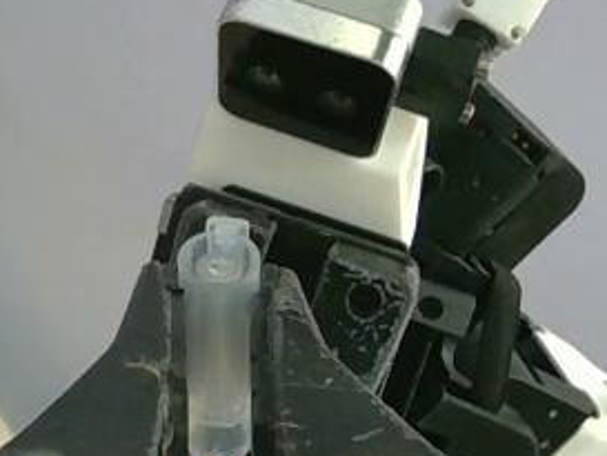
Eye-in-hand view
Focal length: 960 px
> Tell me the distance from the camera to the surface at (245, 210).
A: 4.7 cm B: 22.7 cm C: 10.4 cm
B
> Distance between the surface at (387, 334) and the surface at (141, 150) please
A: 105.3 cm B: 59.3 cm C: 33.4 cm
B
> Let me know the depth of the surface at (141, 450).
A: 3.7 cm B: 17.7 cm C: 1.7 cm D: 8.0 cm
D
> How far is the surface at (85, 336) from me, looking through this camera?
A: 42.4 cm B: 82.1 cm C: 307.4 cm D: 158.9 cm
B
